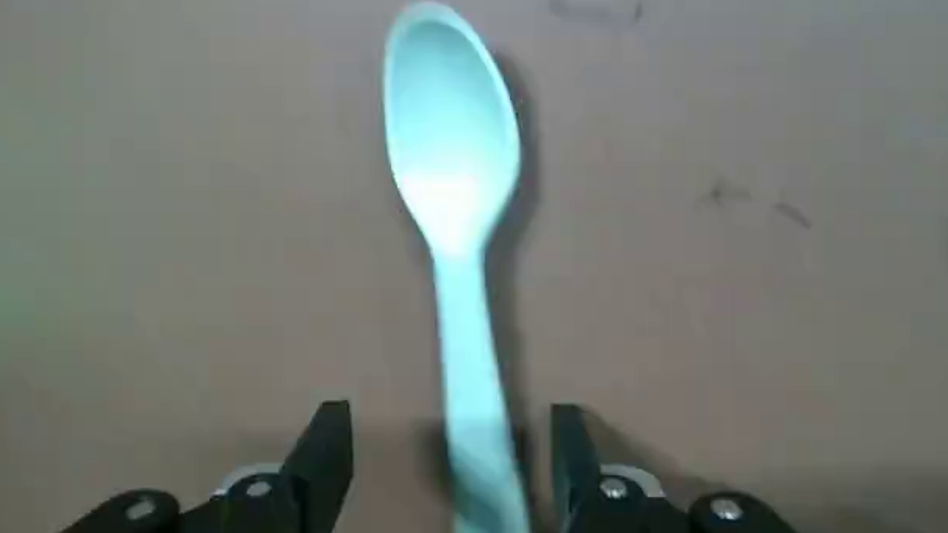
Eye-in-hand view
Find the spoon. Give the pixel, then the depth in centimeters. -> (452, 158), 13.9 centimetres
